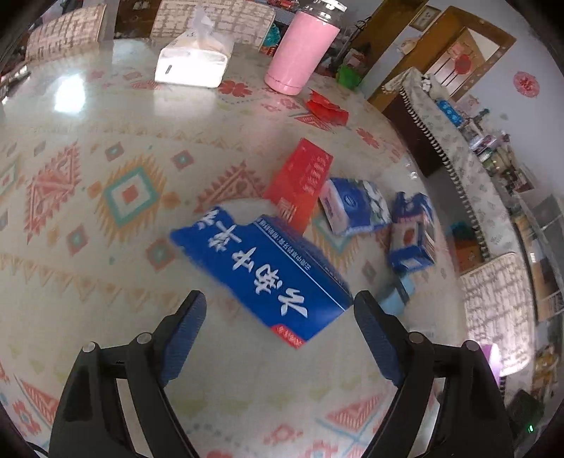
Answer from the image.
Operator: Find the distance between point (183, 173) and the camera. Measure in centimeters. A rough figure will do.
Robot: It's 17 centimeters away.
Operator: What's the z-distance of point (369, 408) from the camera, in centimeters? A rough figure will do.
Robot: It's roughly 14 centimeters from the lens.
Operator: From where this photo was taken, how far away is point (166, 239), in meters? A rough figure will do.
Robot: I'd estimate 0.14 meters.
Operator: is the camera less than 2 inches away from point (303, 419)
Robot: No
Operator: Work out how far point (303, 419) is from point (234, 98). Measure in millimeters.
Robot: Looks like 360 millimeters.
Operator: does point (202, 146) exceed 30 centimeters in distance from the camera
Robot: No
